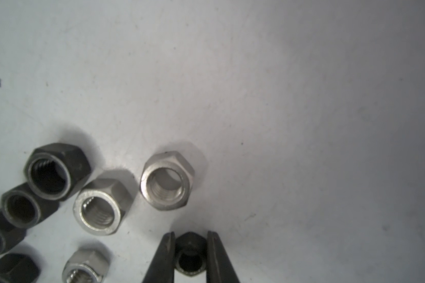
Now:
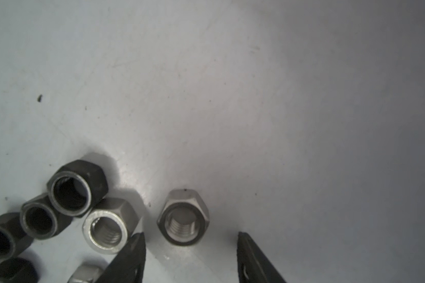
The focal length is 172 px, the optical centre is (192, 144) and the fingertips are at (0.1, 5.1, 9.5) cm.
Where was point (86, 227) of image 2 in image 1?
[77, 209]
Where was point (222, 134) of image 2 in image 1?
[195, 83]
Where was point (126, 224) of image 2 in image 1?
[118, 203]
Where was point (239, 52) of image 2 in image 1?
out of view
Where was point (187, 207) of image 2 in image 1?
[171, 169]
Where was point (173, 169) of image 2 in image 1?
[150, 132]
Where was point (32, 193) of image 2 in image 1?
[12, 185]
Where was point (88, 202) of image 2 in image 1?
[68, 182]
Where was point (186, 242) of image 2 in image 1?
[172, 205]
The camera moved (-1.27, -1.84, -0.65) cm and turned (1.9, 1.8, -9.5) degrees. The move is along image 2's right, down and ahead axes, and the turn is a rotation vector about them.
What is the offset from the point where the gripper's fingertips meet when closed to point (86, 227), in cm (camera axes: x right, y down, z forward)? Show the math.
Same point in image 1: (77, 209)
Lens distortion: small
Without the rotation = (77, 209) rotated by (-1.9, -1.8, 9.5) degrees = (58, 196)
Disparity in y = 196 − 227 = -31 px
Pixels from centre = 196 − 144 = 52 px
Depth = (focal length × move down − pixels from centre × move ahead) / disparity = (172 × (-1.84) − 52 × (-0.65)) / (-31) = (-316.48 − (-33.8)) / (-31) = -282.68 / (-31) = 9.1 cm
Right of the camera ≈ -5.6 cm
Down from the camera ≈ 4.1 cm
From the fingertips = (right, down, depth) − fingertips = (-5.6, 4.1, 9.1) − (0.1, 5.1, 9.5) = (-5.7, -1.0, -0.4) cm
Between the fingers? no
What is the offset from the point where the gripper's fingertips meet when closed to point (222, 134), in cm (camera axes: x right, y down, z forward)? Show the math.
Same point in image 1: (195, 83)
Lens distortion: small
Without the rotation = (195, 83) rotated by (-1.9, -1.8, 9.5) degrees = (199, 90)
Disparity in y = 90 − 134 = -44 px
Pixels from centre = 90 − 144 = -54 px
Depth = (focal length × move down − pixels from centre × move ahead) / disparity = (172 × (-1.84) − (-54) × (-0.65)) / (-44) = (-316.48 − 35.1) / (-44) = -351.58 / (-44) = 8.0 cm
Right of the camera = (x − centre x) × depth / focal length = (222 − 192) × 8.0 / 172 = 1.4 cm
Down from the camera = (y − centre y) × depth / focal length = (134 − 144) × 8.0 / 172 = -0.5 cm
From the fingertips = (right, down, depth) − fingertips = (1.4, -0.5, 8.0) − (0.1, 5.1, 9.5) = (1.3, -5.6, -1.5) cm
Between the fingers? no
